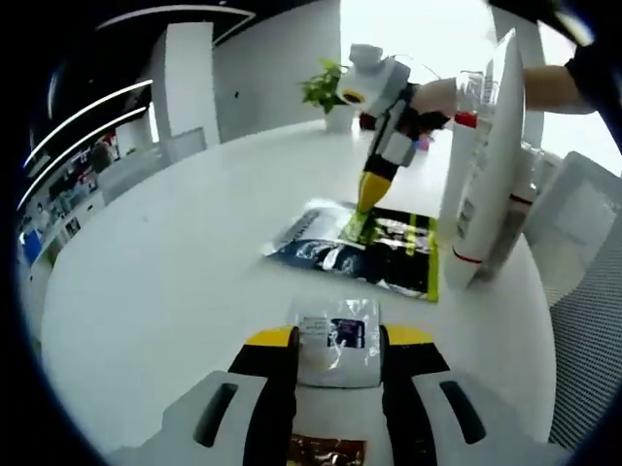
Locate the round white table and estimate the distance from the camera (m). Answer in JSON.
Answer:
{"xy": [165, 272], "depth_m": 0.167}

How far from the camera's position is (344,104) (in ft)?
2.483

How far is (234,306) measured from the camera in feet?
0.462

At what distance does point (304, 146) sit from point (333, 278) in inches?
20.65

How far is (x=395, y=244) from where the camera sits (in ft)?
0.627

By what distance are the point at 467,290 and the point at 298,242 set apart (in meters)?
0.162

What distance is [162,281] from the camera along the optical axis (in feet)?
0.515

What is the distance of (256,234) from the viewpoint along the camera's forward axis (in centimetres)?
21.5

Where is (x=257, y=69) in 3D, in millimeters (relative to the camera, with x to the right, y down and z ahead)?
(-976, -2225, 1883)

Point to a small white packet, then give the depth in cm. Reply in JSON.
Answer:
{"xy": [338, 329], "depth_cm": 12.1}

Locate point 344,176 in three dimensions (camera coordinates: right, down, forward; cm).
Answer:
(2.2, -10.7, 34.1)

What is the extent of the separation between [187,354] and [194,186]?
38.5 centimetres

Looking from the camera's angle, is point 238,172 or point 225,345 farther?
point 238,172

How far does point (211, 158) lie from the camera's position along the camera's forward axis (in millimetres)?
600

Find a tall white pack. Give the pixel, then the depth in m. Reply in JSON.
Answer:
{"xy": [486, 165], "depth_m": 0.087}

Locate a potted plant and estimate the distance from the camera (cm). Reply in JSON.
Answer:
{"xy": [328, 90], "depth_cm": 73.5}

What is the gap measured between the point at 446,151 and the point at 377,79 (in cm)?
53.3

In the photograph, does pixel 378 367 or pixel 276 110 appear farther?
pixel 276 110

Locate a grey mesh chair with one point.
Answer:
(587, 320)

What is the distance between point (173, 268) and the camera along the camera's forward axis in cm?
17.2

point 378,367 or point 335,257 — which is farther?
point 335,257

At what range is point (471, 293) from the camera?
13.6cm
